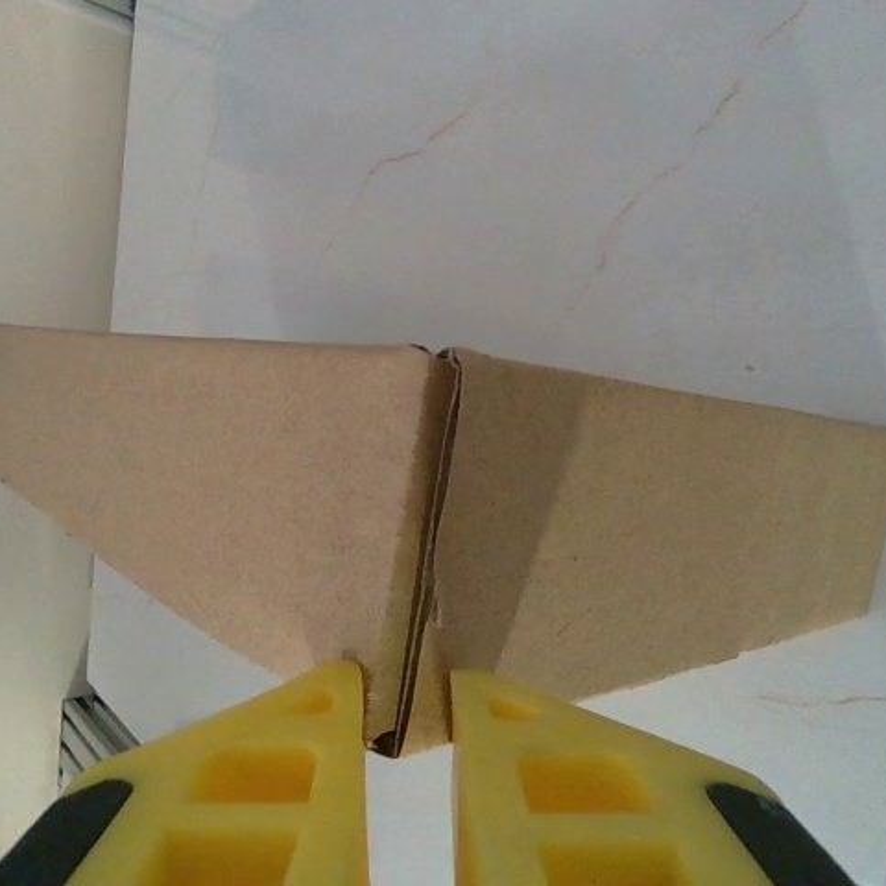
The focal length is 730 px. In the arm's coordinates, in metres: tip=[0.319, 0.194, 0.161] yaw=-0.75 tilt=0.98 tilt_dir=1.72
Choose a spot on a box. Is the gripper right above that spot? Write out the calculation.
Box: pixel (227, 490)
Spot straight below the gripper: (587, 662)
Offset right in the image ≈ -0.039 m
Offset up in the image ≈ 0.028 m
Image right, in the arm's axes = (cos(yaw), sin(yaw)) = (cos(-0.75), sin(-0.75)) = (0.732, -0.682)
Image up, in the arm's axes = (-sin(yaw), cos(yaw)) = (0.682, 0.732)
Move = offset right × image right + offset up × image up = -0.039 × (0.732, -0.682) + 0.028 × (0.682, 0.732) = (-0.009, 0.047) m
New position = tip + move = (0.319, 0.194) + (-0.009, 0.047) = (0.310, 0.241) m
Length of the move = √((-0.009)² + 0.047²) = 0.048 m
Lined up (within 0.02 m)? 0.048 ≥ 0.02, so no
